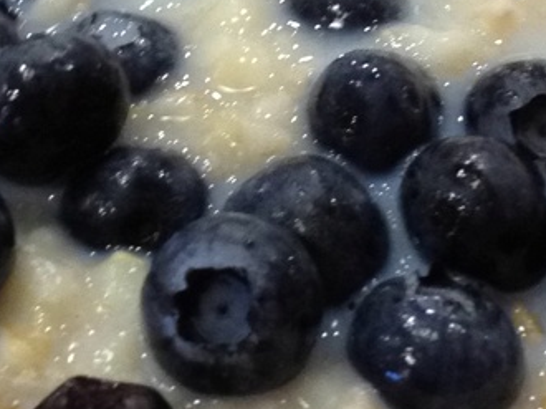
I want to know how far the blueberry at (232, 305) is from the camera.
16.5 cm.
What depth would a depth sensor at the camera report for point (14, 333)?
17.1 cm.
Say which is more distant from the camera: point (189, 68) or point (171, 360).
Point (189, 68).
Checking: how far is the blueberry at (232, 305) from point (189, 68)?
3.4 cm.
